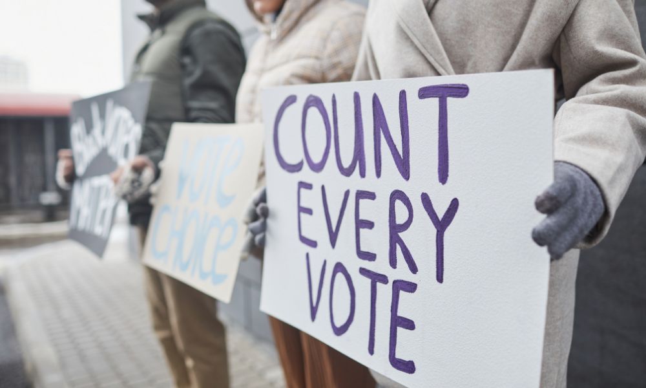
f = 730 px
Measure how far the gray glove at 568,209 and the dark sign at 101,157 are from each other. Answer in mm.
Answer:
Roughly 1539 mm
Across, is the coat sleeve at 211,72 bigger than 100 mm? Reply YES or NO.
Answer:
YES
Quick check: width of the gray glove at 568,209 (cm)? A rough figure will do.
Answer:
Roughly 10 cm
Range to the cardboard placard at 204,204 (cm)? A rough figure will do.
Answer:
Roughly 184 cm
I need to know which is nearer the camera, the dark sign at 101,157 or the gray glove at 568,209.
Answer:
The gray glove
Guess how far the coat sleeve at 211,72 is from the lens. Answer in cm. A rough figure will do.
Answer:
Roughly 210 cm
